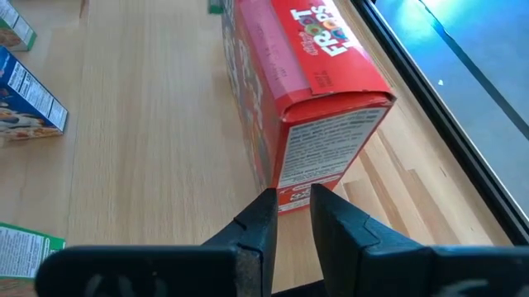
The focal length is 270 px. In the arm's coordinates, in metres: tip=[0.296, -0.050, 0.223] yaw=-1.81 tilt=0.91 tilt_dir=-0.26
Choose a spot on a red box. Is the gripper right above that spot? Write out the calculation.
Red box: at (306, 91)
Spot straight below the gripper: (280, 242)
Error right in the picture ≈ -0.001 m
Error up in the picture ≈ 0.019 m
Picture right, in the arm's axes = (cos(yaw), sin(yaw)) = (cos(-1.81), sin(-1.81)) = (-0.237, -0.972)
Picture up, in the arm's axes = (-sin(yaw), cos(yaw)) = (0.972, -0.237)
Move = error right · picture right + error up · picture up = -0.001 · (-0.237, -0.972) + 0.019 · (0.972, -0.237) = (0.019, -0.004) m
Goal = tip + move = (0.296, -0.050) + (0.019, -0.004) = (0.315, -0.054) m
Length of the move = √(0.019² + (-0.004)²) = 0.019 m
Lined up (within 0.02 m)? 0.019 < 0.02, so yes
